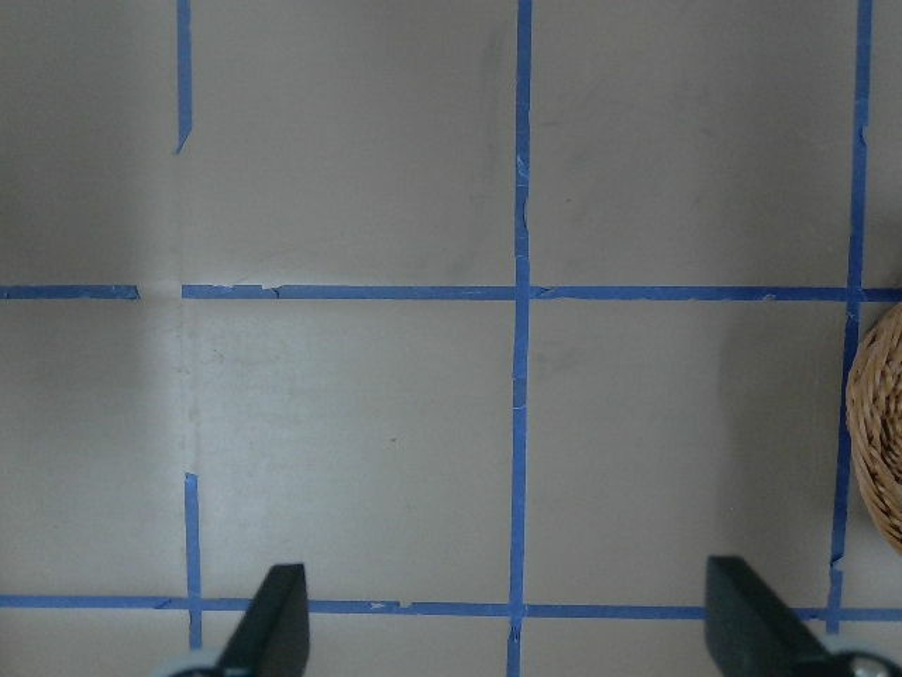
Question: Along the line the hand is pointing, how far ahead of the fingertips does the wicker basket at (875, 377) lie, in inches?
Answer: I'd say 9.7 in.

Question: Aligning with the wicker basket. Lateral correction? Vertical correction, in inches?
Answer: Move 9.7 in right and 0.4 in up.

